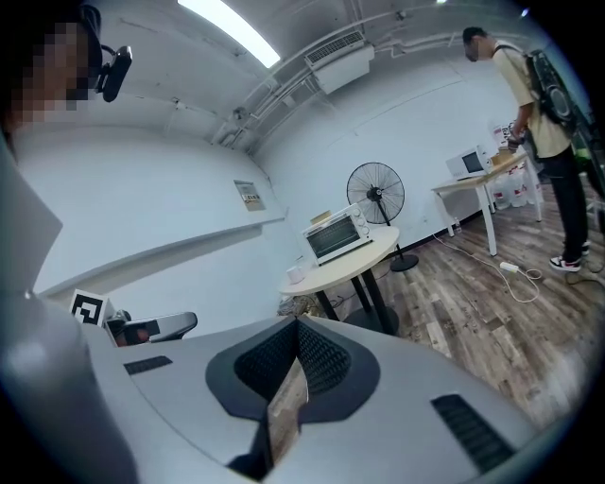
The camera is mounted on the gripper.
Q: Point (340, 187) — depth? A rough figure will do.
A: 2.1 m
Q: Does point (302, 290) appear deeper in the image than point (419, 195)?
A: no
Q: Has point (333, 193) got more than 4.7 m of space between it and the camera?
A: no
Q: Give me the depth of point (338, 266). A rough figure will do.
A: 0.8 m
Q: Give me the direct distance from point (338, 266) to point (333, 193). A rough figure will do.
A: 1.7 m
